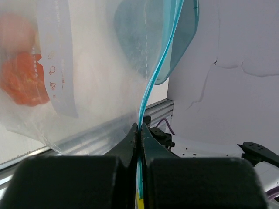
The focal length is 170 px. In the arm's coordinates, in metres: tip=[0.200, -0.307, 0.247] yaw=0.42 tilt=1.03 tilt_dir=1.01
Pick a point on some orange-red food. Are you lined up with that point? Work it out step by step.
Orange-red food: at (23, 80)
Where the gripper would land if it went straight down: (22, 86)
Offset right in the picture ≈ 0.005 m
Offset up in the picture ≈ 0.009 m
Picture right, in the arm's axes = (cos(yaw), sin(yaw)) = (cos(0.42), sin(0.42)) = (0.913, 0.408)
Picture up, in the arm's axes = (-sin(yaw), cos(yaw)) = (-0.408, 0.913)
Move = offset right · picture right + offset up · picture up = 0.005 · (0.913, 0.408) + 0.009 · (-0.408, 0.913) = (0.001, 0.010) m
Goal = tip + move = (0.200, -0.307) + (0.001, 0.010) = (0.201, -0.297) m
Distance to move = √(0.001² + 0.010²) = 0.010 m
Lined up (within 0.02 m)? 0.010 < 0.02, so yes
